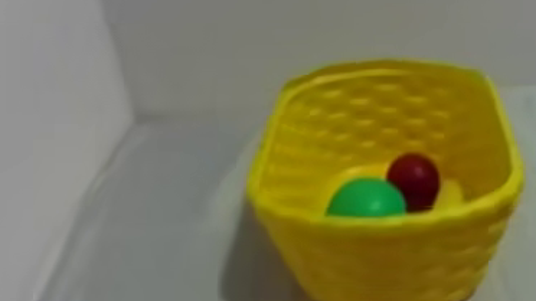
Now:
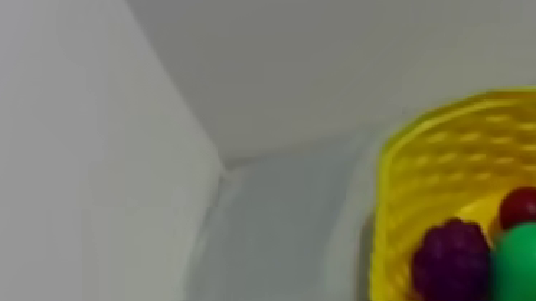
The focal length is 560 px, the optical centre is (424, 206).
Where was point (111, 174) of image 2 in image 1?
[32, 82]
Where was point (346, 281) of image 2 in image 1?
[222, 221]
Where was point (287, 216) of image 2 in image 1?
[180, 166]
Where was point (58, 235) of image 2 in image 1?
out of view
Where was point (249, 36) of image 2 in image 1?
out of view
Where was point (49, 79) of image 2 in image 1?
out of view
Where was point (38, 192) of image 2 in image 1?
out of view
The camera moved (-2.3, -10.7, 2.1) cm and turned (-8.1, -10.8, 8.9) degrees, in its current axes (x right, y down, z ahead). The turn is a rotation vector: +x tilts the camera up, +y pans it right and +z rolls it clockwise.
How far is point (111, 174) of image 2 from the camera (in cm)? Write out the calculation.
In image 1: (32, 82)
Lens distortion: too large to triangulate
Estimated depth ~ 48.7 cm
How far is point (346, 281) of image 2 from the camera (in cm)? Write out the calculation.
In image 1: (222, 221)
Lens distortion: too large to triangulate
Estimated depth ~ 51.2 cm
